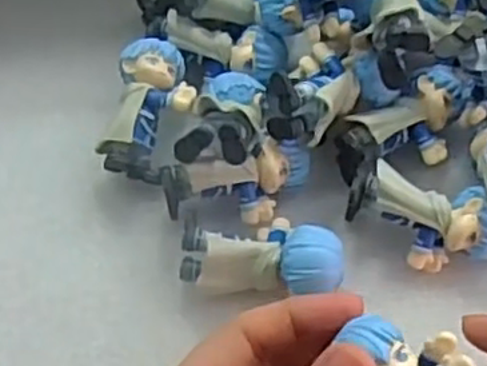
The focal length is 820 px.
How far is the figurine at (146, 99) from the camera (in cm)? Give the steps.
Opposite edges: (166, 41), (132, 178)
Actual size ~ 6.1 cm
Size in the image = sqrt((166 - 132)**2 + (178 - 41)**2) = 141 px
Distance from the camera = focal length * actual size / size in the image = 820 * 6.1 / 141 = 35.5 cm
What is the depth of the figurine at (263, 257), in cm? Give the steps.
Opposite edges: (182, 257), (344, 259)
Actual size ~ 6.4 cm
Size in the image = sqrt((344 - 182)**2 + (259 - 257)**2) = 162 px
Distance from the camera = focal length * actual size / size in the image = 820 * 6.4 / 162 = 32.4 cm
